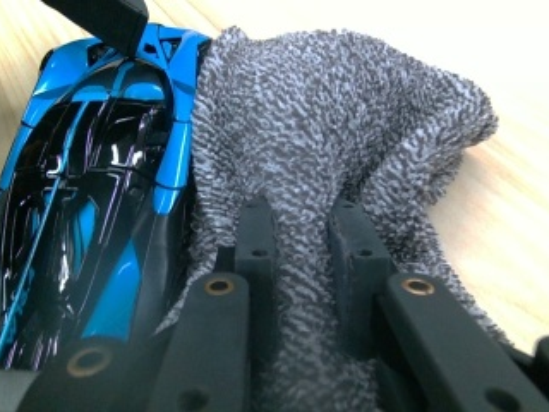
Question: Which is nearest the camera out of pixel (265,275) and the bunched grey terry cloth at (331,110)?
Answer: Of pixel (265,275) and the bunched grey terry cloth at (331,110), the camera is closer to pixel (265,275).

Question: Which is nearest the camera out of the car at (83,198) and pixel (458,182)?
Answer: Of the car at (83,198) and pixel (458,182), the camera is closer to the car at (83,198).

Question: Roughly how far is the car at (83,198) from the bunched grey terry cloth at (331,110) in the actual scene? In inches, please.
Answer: The segment joining the car at (83,198) and the bunched grey terry cloth at (331,110) has a length of 2.7 in.

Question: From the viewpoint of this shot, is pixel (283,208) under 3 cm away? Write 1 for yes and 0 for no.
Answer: 0

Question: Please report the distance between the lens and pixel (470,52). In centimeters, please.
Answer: Pixel (470,52) lies at roughly 16.2 cm from the camera.

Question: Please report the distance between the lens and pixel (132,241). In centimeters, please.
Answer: Looking through the camera, pixel (132,241) is about 9.7 cm away.

